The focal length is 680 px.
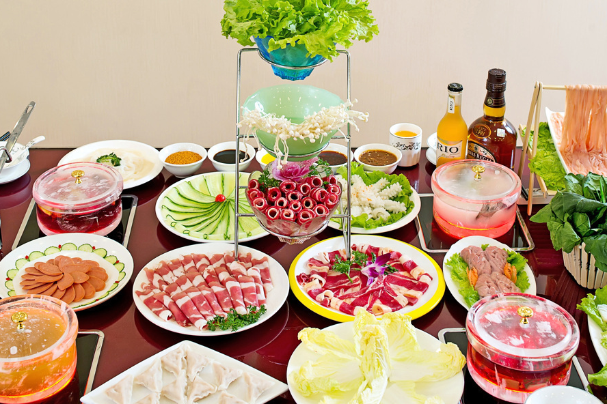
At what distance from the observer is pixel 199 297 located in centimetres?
210

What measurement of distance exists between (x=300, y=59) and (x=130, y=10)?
2.47 meters

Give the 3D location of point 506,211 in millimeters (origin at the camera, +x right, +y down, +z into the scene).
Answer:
(732, 33, 2462)

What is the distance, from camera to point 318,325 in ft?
6.92

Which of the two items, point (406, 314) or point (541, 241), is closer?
point (406, 314)

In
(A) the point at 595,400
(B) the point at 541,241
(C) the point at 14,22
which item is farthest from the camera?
(C) the point at 14,22

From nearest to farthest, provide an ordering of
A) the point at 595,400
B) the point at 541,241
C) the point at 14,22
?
1. the point at 595,400
2. the point at 541,241
3. the point at 14,22

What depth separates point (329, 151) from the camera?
9.92 feet

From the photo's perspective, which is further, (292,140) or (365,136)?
(365,136)

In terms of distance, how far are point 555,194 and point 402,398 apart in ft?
3.61

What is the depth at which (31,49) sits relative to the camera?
423cm

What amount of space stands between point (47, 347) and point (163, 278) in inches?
19.4

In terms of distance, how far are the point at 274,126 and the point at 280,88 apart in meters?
0.22

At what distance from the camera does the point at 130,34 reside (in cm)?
419

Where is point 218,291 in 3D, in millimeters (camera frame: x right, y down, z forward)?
(-265, 280, 2139)

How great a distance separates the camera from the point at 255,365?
1951 mm

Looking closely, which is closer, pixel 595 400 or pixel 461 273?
pixel 595 400

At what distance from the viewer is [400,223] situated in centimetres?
254

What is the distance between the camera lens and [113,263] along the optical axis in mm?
2339

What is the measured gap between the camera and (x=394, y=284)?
2247mm

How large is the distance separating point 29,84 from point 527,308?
3.58 meters

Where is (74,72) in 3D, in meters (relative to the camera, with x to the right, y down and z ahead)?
(-1.44, -0.82, 4.30)

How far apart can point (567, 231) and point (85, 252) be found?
1605mm
